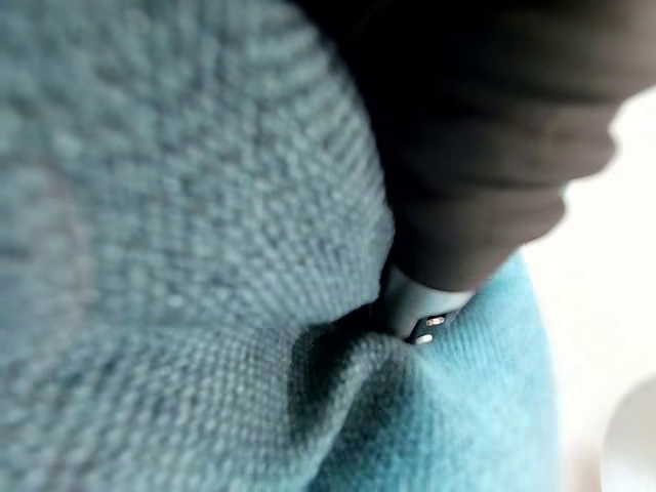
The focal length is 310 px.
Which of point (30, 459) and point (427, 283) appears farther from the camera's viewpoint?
point (427, 283)

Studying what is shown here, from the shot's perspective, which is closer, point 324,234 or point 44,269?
point 44,269

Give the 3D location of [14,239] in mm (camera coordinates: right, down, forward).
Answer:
(-38, -2, 36)

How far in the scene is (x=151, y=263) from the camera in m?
0.046

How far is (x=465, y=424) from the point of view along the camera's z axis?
0.247ft

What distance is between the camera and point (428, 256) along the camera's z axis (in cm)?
6.7

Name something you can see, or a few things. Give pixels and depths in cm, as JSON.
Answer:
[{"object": "dark cover", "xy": [482, 134], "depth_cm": 4.9}, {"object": "knit", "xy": [183, 205], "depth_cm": 4.6}]

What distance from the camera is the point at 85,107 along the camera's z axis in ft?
0.127

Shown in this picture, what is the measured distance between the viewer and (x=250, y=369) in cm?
5.9

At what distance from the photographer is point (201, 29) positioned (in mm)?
42

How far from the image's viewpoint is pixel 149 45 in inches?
1.58

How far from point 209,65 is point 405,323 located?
6.7cm

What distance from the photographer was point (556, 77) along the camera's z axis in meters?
0.041

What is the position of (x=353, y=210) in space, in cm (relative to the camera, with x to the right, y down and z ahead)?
(0.3, -0.9, 6.2)

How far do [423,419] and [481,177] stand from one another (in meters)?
0.052

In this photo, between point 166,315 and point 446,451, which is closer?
point 166,315

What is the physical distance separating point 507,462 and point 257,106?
101 millimetres

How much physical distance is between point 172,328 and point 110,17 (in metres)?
0.044
